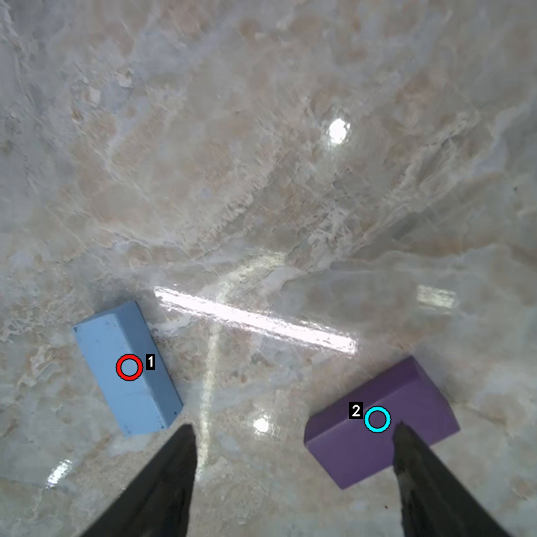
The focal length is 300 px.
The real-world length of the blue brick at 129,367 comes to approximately 6.2 centimetres.
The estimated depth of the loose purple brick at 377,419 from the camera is 12.9 centimetres.
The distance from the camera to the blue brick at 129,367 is 14.5 centimetres.
